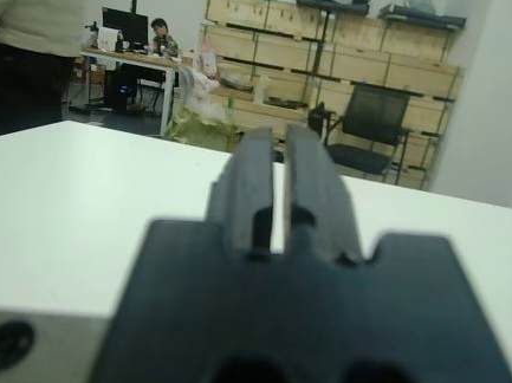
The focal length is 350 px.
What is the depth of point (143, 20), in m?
3.61
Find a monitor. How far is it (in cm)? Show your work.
Pixel: (135, 25)
Edges: (103, 22), (146, 31)
Apparent size = sqrt((146 - 103)^2 + (31 - 22)^2) = 44 px
Real size: about 48.0 cm
Distance = focal length * real size / apparent size = 350 * 48.0 / 44 = 381.8 cm
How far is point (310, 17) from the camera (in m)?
3.06
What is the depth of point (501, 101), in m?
2.44
